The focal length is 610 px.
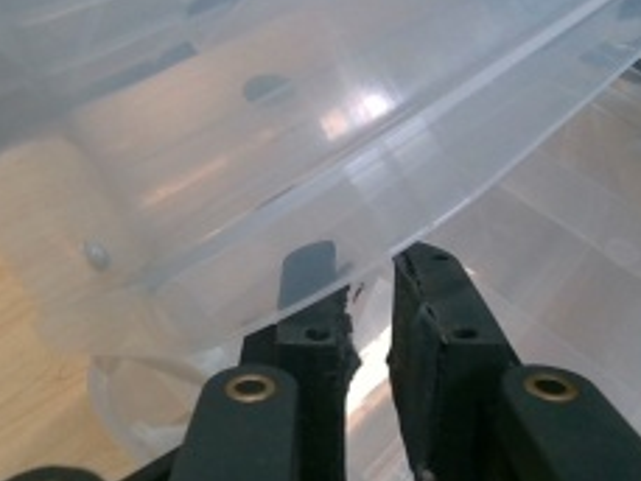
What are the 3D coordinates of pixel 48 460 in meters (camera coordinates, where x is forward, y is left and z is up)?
(0.290, 0.133, -0.108)

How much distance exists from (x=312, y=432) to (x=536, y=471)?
3.0cm

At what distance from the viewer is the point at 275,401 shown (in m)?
0.070

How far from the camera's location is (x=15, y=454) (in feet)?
0.951

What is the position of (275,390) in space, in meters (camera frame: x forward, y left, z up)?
(0.071, 0.005, -0.018)

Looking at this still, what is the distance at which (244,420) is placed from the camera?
0.218 ft

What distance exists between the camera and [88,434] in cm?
30.0

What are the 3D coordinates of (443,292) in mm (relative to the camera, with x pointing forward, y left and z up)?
(89, -18, -8)

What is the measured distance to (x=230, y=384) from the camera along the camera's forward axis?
0.073 meters

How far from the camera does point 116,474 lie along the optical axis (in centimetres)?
28.8

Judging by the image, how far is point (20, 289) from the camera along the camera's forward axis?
0.351 meters

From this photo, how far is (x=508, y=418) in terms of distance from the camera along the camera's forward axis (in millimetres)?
69

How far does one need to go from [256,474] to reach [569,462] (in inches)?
1.21

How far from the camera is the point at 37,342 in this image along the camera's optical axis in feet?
1.082
